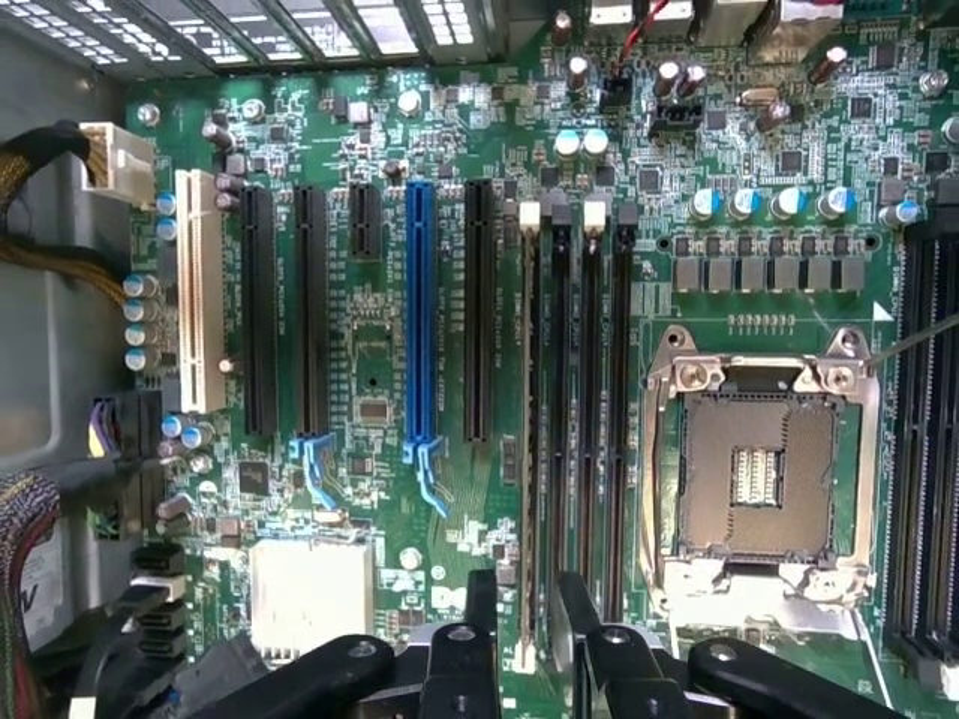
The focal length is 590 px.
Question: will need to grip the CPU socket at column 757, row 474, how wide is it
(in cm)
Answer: 8 cm

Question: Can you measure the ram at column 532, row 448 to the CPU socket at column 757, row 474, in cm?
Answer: 8 cm

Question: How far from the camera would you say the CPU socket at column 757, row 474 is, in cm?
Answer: 20 cm

